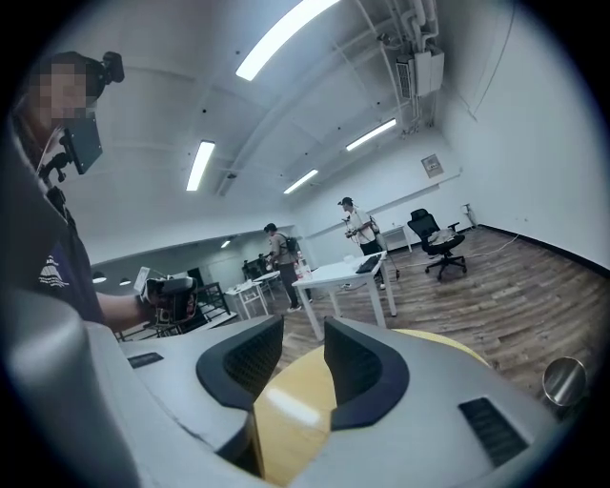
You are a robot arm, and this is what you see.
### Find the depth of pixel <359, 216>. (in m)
2.627 m.

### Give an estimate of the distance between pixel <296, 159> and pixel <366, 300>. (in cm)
438.8 cm.

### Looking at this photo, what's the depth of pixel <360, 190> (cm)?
489.4 cm.

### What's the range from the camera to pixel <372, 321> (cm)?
168.2 cm.

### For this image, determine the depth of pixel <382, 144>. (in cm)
395.6 cm.

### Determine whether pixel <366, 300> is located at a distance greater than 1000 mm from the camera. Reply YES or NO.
YES.

